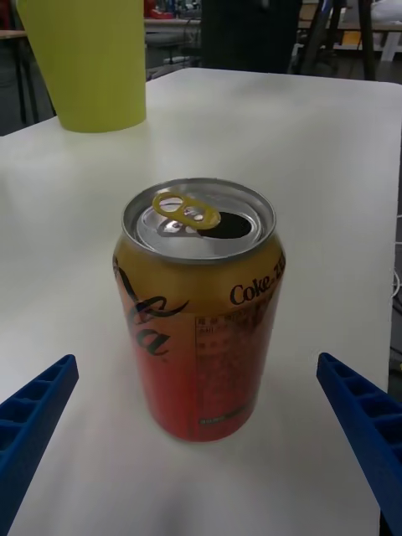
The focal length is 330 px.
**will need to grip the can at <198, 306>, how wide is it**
Somewhere near 2.4 inches.

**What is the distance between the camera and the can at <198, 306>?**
I'd estimate 4.1 inches.

